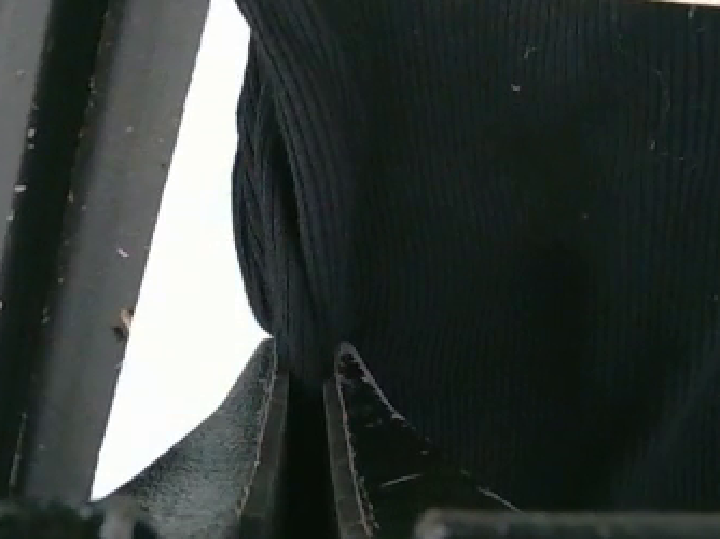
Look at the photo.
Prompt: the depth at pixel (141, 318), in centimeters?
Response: 19.9 centimeters

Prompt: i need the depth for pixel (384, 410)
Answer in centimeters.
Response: 10.9 centimeters

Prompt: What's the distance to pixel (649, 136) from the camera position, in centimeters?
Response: 14.7 centimeters

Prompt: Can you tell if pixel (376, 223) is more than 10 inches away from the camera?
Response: no

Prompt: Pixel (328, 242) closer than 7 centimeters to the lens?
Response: no

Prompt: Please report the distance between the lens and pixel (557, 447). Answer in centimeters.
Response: 16.4 centimeters

